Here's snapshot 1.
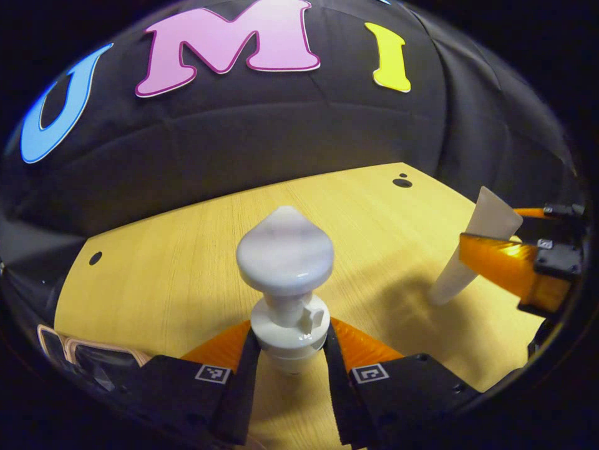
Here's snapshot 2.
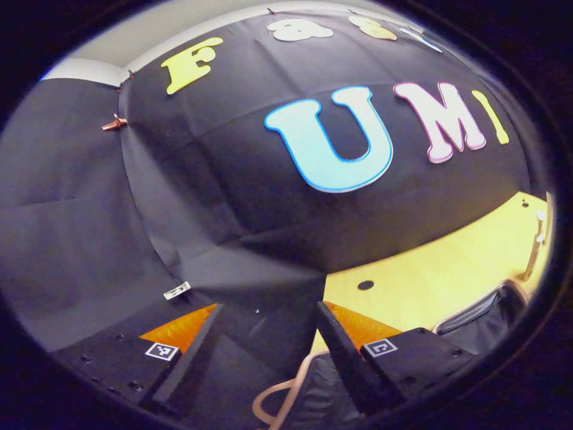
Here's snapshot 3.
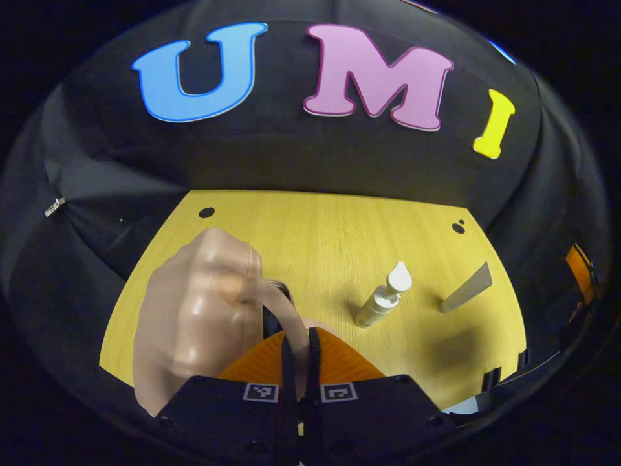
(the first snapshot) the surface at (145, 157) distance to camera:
305 mm
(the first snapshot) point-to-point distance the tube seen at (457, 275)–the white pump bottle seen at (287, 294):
203 mm
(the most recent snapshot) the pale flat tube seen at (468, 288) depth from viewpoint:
301 mm
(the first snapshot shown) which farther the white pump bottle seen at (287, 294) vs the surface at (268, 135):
the surface at (268, 135)
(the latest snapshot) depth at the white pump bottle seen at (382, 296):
284 mm
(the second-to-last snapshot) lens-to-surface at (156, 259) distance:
500 mm
